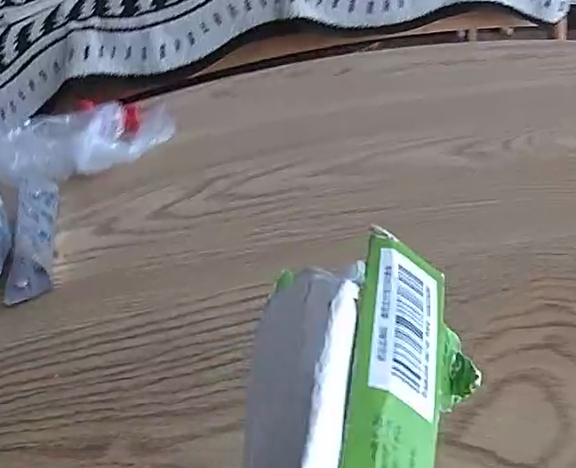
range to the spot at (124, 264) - 0.29 metres
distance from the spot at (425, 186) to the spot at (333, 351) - 0.20 metres
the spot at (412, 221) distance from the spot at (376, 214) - 0.02 metres
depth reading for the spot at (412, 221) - 0.27 metres
